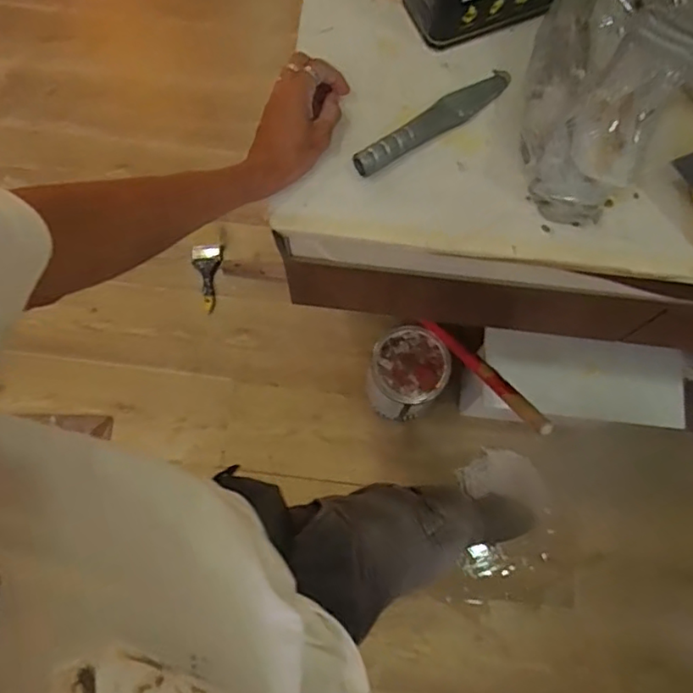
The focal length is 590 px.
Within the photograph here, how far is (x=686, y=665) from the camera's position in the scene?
1.300m

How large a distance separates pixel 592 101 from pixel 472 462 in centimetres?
95.1

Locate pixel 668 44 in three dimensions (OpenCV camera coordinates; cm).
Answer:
(25.0, -23.5, 45.8)

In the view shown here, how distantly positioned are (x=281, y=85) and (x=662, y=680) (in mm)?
1412

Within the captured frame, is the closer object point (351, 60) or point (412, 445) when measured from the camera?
point (351, 60)

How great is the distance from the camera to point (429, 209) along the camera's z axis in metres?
0.602

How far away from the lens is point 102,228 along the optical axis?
0.435 meters

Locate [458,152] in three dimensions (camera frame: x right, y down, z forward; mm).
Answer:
(119, -205, 622)

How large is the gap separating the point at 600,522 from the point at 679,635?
285 millimetres

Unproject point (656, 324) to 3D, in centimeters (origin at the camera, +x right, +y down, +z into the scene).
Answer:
(38.9, -2.8, 73.7)

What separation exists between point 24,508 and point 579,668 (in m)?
1.310

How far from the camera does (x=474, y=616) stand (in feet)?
4.134

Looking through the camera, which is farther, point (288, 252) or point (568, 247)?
point (288, 252)

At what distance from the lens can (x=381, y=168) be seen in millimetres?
607

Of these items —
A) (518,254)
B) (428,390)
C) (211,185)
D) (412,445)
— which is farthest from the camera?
(412,445)

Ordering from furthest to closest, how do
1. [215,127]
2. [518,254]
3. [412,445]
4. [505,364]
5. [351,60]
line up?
[215,127], [412,445], [505,364], [351,60], [518,254]

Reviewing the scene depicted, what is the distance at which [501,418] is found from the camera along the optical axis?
1.376m

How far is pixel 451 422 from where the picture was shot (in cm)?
134.1

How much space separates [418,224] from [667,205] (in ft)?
0.848

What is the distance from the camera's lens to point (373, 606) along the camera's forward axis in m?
1.278

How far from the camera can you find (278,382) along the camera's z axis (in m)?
1.353

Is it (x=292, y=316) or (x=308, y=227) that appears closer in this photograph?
(x=308, y=227)

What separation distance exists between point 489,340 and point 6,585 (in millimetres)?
905
